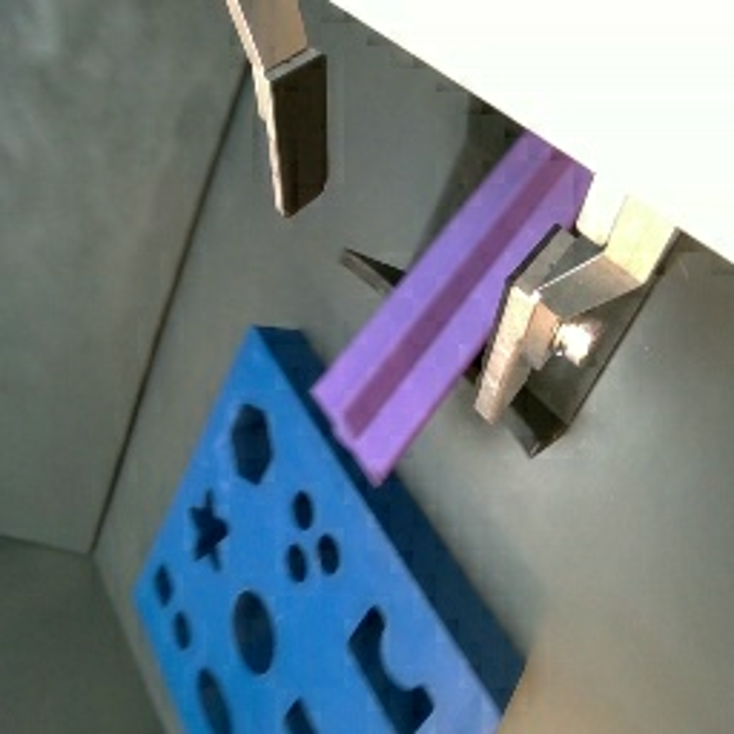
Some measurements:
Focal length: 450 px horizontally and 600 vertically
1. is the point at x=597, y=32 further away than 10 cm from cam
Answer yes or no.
No
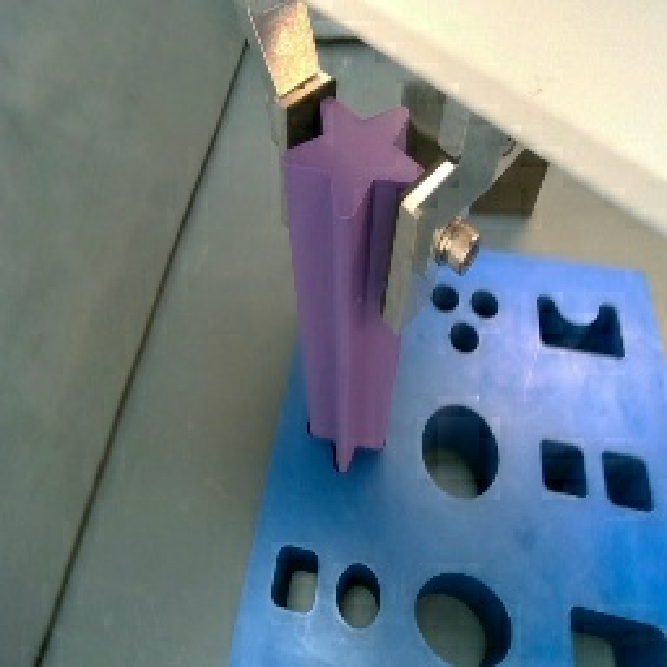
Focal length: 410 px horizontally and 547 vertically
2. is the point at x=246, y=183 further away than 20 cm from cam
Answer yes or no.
Yes
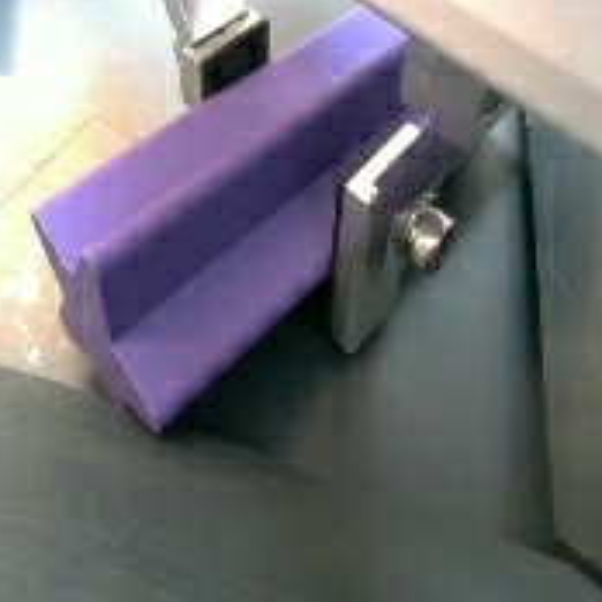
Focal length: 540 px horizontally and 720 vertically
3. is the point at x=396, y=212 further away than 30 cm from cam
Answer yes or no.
No
